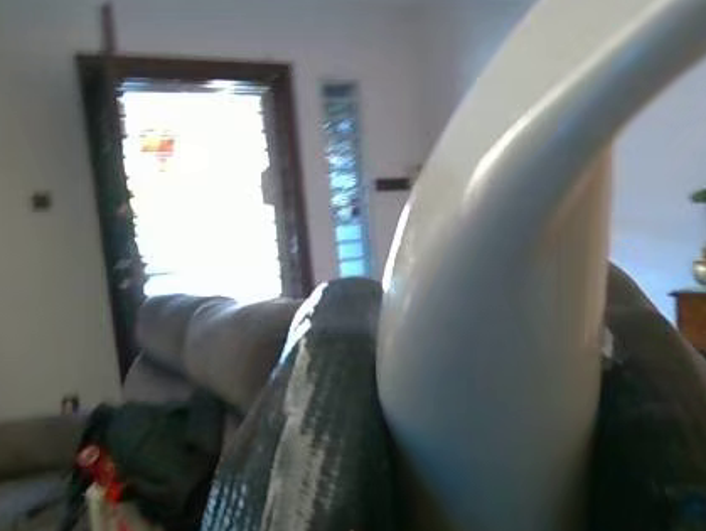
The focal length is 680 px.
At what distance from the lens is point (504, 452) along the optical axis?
0.061 metres

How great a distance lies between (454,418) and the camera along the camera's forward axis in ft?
0.199

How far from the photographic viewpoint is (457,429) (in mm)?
61

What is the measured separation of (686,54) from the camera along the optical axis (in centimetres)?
9.1

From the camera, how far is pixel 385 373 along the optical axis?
65 millimetres

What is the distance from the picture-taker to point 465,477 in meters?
0.063

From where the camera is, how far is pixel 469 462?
0.062 meters

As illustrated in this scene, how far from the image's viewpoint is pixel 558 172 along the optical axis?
0.092 meters

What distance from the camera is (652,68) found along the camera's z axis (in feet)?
0.301
